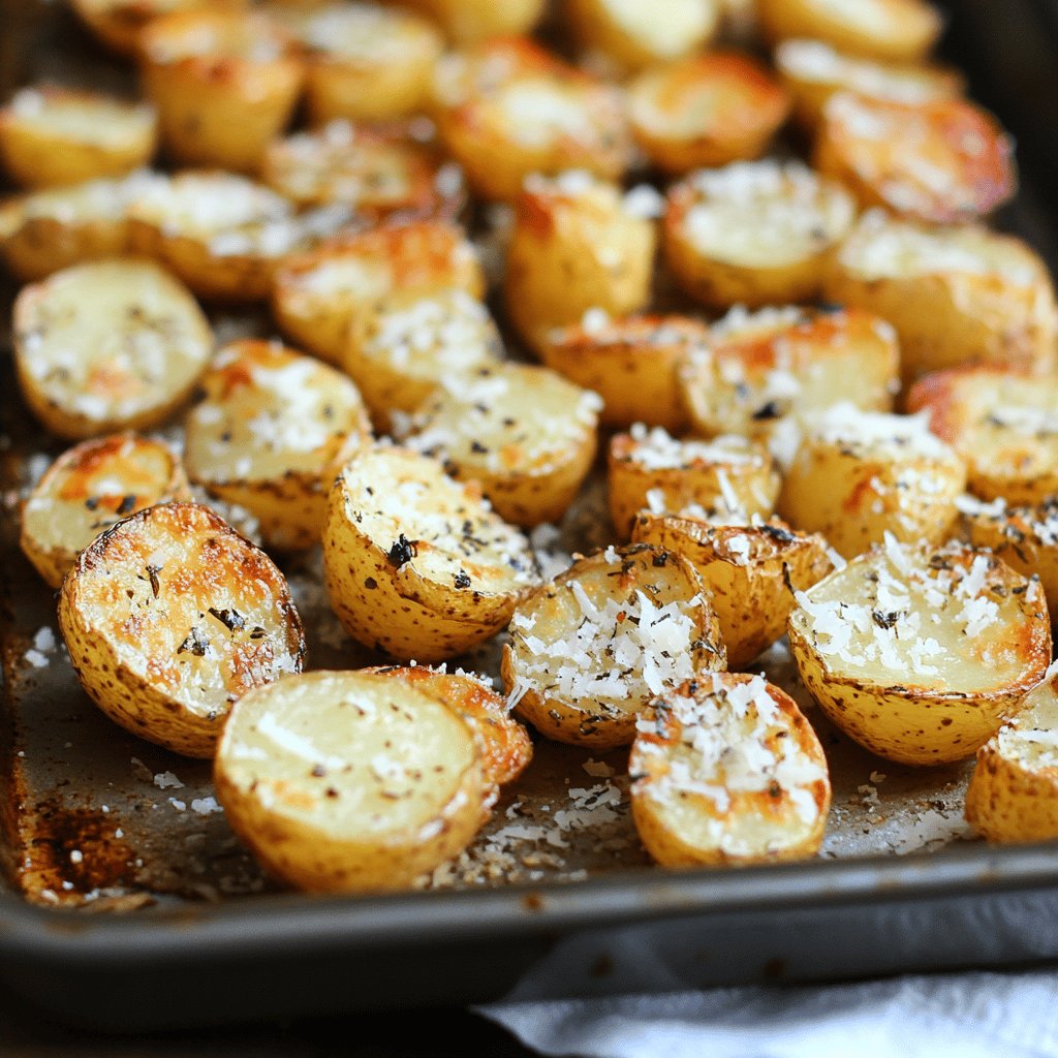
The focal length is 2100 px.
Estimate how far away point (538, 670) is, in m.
0.371
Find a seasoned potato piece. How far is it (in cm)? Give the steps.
Position in the image: (349, 780)
Endpoints: (216, 760), (483, 799)
Span in the image = √((483 − 216)² + (799 − 760)²) = 270 px
Real span ≈ 4.3 cm
Depth = focal length × real span / span in the image = 2100 × 4.3 / 270 = 33.4 cm
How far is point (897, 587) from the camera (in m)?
0.380
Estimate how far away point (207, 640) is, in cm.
36.7
